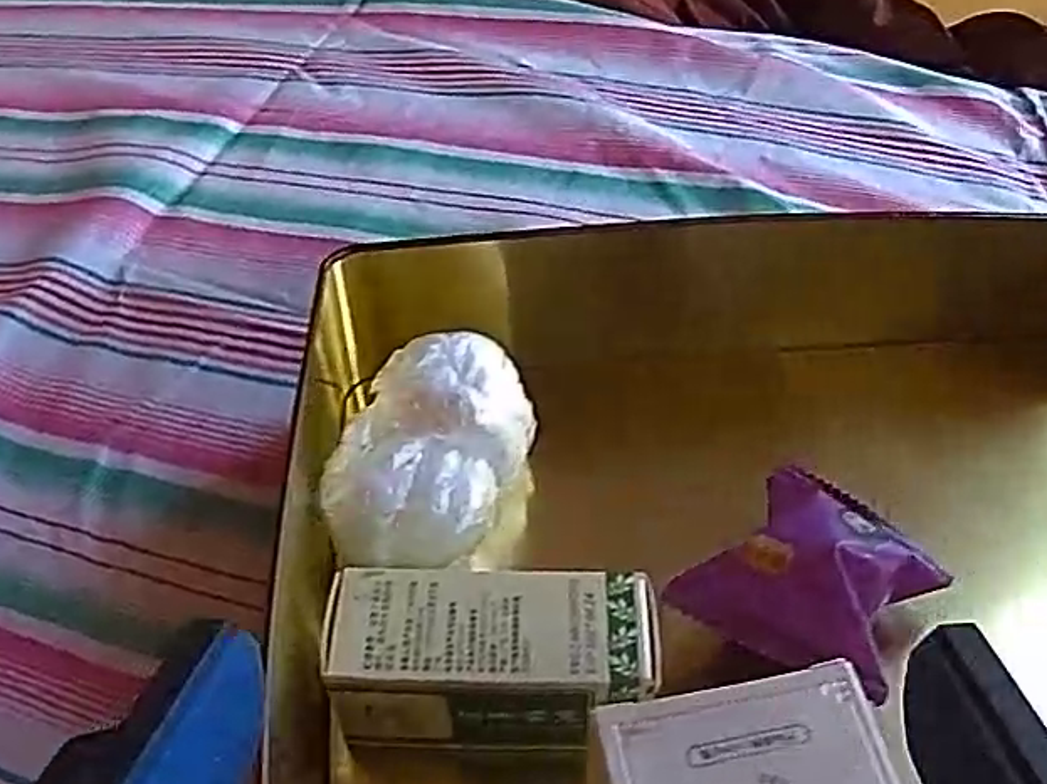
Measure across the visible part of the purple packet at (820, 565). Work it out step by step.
Real span ≈ 4.5 cm
Endpoints: (766, 657), (858, 504)
Apparent span = √((858 − 766)² + (657 − 504)²) = 179 px
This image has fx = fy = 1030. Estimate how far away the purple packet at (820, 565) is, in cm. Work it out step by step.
Depth = focal length × real span ÷ apparent span = 1030 × 4.5 ÷ 179 = 25.9 cm
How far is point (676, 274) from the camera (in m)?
0.309
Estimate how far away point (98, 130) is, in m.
0.424
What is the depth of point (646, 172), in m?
0.405
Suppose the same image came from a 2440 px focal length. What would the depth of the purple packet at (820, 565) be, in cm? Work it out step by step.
Depth = focal length × real span ÷ apparent span = 2440 × 4.5 ÷ 179 = 61.3 cm
